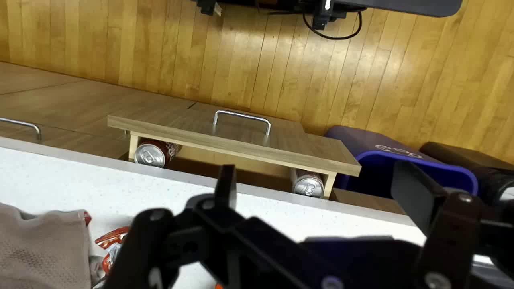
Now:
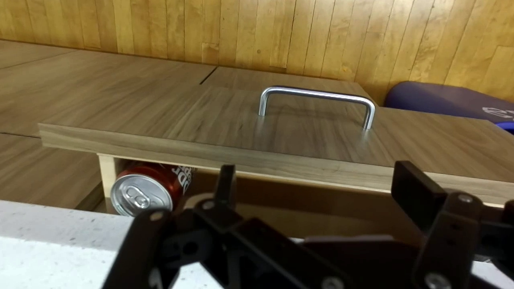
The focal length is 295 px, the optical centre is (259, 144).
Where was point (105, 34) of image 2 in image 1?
[109, 70]
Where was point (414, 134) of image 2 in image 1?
[292, 140]
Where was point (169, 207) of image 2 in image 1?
[163, 163]
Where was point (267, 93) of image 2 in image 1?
[218, 113]
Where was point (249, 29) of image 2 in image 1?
[224, 77]
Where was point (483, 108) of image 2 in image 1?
[377, 145]
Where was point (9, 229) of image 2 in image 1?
[87, 161]
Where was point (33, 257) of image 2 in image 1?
[97, 175]
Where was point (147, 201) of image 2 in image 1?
[152, 159]
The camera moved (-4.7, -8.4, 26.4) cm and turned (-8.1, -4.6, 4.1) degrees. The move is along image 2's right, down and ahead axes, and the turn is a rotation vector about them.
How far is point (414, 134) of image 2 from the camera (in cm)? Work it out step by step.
Same point in image 1: (292, 140)
Lens distortion: small
With the camera's turn undone = (292, 140) rotated by (8.1, 4.6, -4.1) degrees = (315, 94)
Shift in x = 315 − 414 = -99 px
Pixels from centre = 315 − 259 = 56 px
Depth = (focal length × move right − pixels from centre × move ahead) / shift = (295 × (-4.7) − 56 × 26.4) / (-99) = (-1386.5 − 1478.4) / (-99) = -2864.9 / (-99) = 28.9 cm
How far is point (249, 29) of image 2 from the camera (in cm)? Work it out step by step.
Same point in image 1: (224, 77)
Lens distortion: small
With the camera's turn undone = (224, 77) rotated by (8.1, 4.6, -4.1) degrees = (240, 34)
Shift in x = 240 − 249 = -9 px, too small to triangulate
Estimated depth ≈ 93.6 cm
